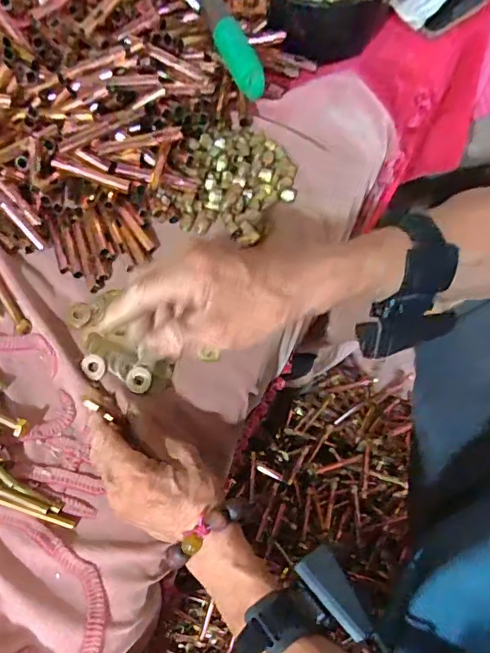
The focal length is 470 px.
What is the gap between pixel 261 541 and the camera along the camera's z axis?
0.640 metres

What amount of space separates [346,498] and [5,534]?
1.775ft

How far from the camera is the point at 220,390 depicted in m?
0.461

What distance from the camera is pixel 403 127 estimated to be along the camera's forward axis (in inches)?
25.54

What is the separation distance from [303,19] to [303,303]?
42.8 cm

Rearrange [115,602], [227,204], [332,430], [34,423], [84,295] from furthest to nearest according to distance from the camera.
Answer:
[332,430] > [227,204] > [84,295] > [34,423] > [115,602]

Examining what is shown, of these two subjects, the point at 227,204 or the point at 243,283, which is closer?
the point at 243,283

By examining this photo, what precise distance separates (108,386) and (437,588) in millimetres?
325

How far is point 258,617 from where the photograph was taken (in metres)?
0.296

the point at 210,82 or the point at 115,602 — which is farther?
the point at 210,82

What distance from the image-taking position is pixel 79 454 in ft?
1.322

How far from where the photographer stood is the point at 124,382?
447 millimetres

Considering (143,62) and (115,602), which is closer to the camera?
(115,602)

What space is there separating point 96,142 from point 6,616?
0.460 meters

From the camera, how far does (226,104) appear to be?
632 millimetres

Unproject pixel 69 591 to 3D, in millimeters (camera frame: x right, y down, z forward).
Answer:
(-147, 221, 337)

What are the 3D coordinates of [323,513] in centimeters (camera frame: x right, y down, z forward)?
(11.8, 29.0, 69.1)

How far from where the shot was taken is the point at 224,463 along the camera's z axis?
1.418ft

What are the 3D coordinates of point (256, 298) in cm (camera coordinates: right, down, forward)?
(0.5, -1.2, 34.6)

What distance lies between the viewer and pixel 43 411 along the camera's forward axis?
428mm

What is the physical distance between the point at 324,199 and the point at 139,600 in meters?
0.447

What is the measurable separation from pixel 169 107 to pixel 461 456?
468mm

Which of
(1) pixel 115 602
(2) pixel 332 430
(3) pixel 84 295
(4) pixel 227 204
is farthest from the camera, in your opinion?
(2) pixel 332 430
